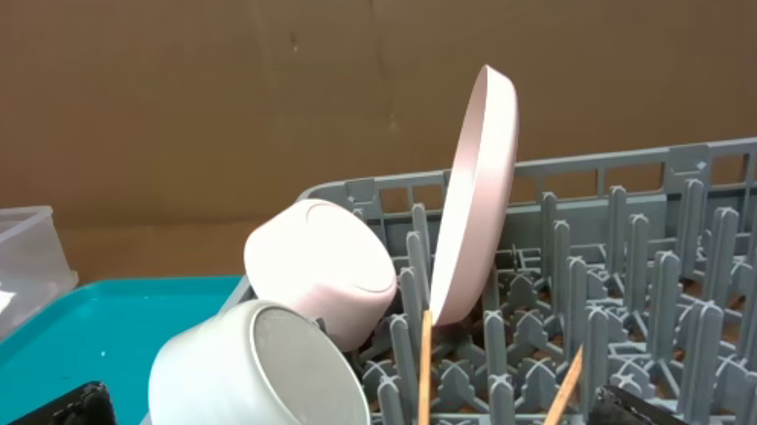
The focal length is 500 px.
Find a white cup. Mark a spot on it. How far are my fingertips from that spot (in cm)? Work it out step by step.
Where the fingertips would meet: at (347, 410), depth: about 9.5 cm
White cup: at (259, 412), depth: about 19.7 cm
Ahead = object depth - fingertip depth = 19.7 - 9.5 = 10.2 cm
Right of the fingertips: about -3.5 cm
Down from the fingertips: about 3.8 cm
Distance = sqrt(ahead^2 + right^2 + down^2) = sqrt(10.2^2 + (-3.5)^2 + 3.8^2) = 11.4 cm
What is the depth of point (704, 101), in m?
0.49
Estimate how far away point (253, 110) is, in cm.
64.4
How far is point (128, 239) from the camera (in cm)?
74.5
